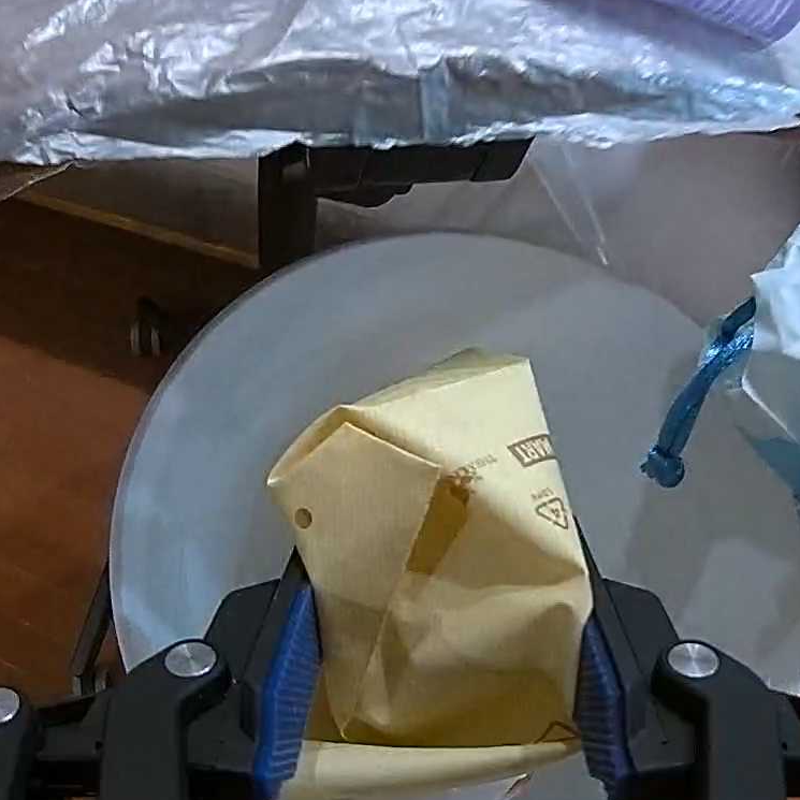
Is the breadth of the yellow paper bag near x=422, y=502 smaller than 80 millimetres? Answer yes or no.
Yes.

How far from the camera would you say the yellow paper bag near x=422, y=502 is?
3.9 inches.

